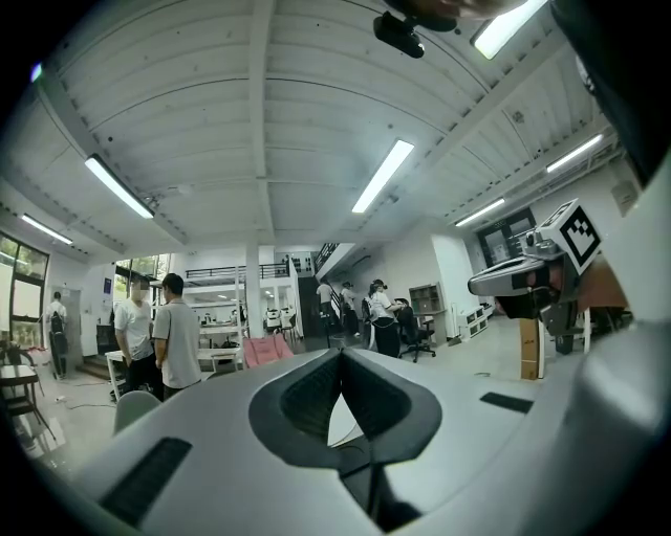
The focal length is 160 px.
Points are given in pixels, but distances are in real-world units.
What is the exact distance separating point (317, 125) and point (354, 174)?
2.903ft

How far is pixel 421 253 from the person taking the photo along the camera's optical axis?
3546mm

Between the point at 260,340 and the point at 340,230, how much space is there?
278.3cm

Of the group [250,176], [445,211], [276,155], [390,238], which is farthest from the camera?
[390,238]

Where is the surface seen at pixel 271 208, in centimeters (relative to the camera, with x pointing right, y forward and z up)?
(-114.4, 244.8, 103.3)

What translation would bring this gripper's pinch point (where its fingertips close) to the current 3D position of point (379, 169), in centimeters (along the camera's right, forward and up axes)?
(40.4, 134.6, 110.4)

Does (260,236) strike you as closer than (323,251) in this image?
Yes

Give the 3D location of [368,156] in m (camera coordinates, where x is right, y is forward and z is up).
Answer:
(0.366, 1.715, 1.422)

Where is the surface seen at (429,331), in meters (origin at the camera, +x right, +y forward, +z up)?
(1.775, 2.768, -1.212)

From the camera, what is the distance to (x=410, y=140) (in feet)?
4.867

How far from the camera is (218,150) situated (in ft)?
3.973

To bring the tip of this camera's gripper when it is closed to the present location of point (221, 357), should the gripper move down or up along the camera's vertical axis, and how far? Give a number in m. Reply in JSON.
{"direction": "down", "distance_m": 1.251}

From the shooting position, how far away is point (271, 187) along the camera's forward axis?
199.1cm

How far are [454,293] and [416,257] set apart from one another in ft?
4.079

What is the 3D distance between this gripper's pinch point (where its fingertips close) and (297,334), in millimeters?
5118

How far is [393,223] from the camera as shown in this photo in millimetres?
3602

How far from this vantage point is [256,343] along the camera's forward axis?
2.163m

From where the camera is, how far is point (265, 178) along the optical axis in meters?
1.554

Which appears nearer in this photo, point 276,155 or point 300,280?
point 276,155

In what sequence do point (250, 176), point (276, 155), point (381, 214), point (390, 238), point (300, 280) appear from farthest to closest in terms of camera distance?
point (300, 280), point (390, 238), point (381, 214), point (250, 176), point (276, 155)

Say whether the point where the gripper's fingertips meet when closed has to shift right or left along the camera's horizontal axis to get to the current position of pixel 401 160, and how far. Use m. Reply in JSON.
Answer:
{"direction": "right", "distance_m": 0.606}

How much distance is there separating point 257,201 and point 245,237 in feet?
3.336

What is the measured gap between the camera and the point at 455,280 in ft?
10.550

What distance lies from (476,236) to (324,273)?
17.172 feet

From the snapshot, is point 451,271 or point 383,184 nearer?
point 383,184

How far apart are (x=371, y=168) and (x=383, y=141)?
42.4cm

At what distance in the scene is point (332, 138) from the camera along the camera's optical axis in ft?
4.671
